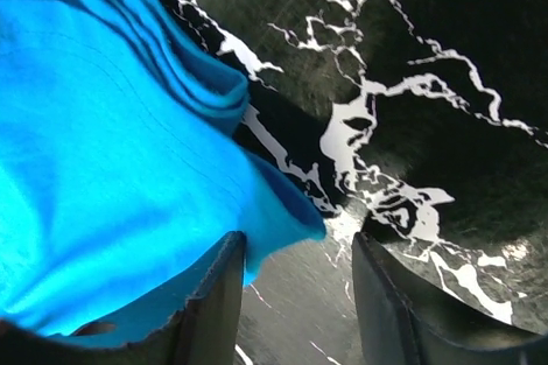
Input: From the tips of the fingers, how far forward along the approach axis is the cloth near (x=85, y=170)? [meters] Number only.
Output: 0.041
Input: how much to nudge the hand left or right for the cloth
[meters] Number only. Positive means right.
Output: -0.085
